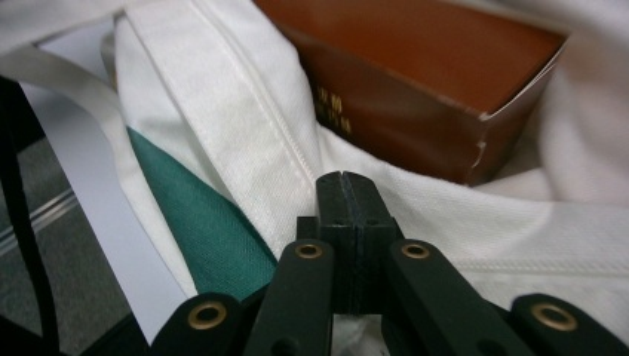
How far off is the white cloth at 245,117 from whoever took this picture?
126 mm.

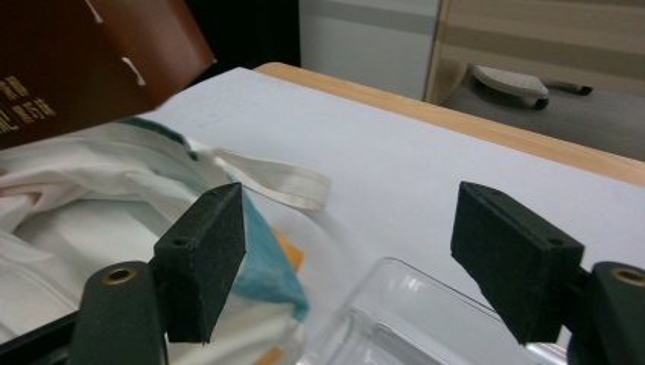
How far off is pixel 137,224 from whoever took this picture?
323 mm.

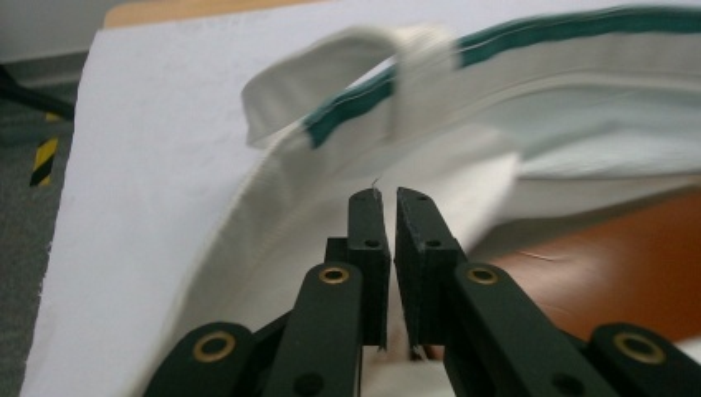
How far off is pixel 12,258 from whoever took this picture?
886 mm.

